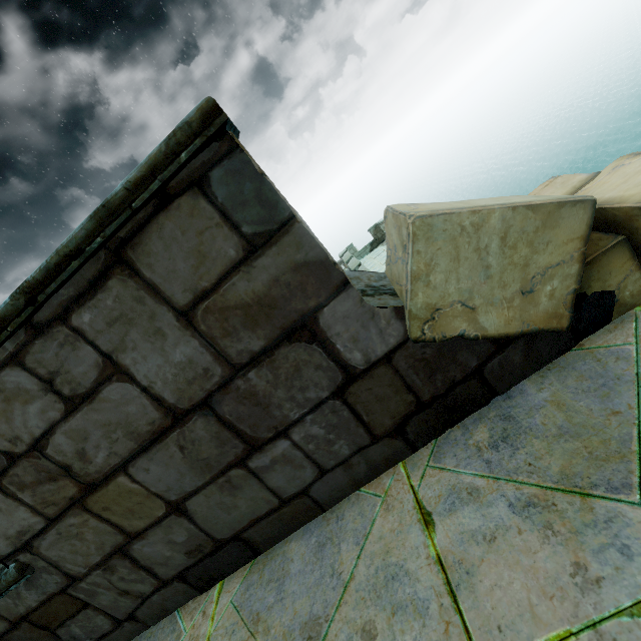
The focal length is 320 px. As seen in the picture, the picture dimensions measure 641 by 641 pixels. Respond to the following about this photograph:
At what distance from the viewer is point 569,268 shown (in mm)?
1215

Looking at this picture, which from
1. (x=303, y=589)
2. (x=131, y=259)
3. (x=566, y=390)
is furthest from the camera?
(x=303, y=589)

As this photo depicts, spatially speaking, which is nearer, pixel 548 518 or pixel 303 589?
pixel 548 518

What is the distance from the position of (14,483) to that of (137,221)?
4.49 feet

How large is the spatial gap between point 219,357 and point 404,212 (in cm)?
94

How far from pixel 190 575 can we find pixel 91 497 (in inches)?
27.0

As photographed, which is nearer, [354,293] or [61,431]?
[354,293]

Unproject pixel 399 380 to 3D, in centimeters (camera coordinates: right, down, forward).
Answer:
(34, 26, 140)

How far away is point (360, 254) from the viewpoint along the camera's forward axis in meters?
23.5

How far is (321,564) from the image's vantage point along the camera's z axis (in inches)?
55.3

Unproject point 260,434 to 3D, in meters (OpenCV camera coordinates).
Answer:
(-0.27, 0.51, 1.45)

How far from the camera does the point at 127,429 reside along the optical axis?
4.63 ft

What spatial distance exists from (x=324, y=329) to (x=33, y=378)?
1210 millimetres

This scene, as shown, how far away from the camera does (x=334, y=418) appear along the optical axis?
1447mm

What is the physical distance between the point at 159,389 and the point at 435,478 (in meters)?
1.22

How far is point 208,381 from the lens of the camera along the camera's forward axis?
1.35 m

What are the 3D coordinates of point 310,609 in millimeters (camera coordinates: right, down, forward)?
(-38, 1152, 1277)

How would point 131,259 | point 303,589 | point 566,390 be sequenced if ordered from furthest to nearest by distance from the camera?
point 303,589, point 566,390, point 131,259

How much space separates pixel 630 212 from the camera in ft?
3.87

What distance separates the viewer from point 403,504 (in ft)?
4.47

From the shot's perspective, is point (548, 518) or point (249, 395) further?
point (249, 395)

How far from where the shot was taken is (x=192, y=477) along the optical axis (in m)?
1.51

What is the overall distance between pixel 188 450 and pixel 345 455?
0.72m
